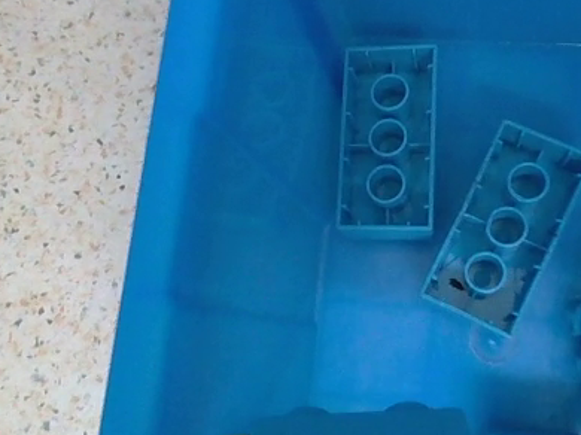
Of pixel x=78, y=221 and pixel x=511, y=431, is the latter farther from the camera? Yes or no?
no
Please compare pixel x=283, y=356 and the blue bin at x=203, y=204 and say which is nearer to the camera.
the blue bin at x=203, y=204
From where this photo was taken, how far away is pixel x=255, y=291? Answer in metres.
0.150 m
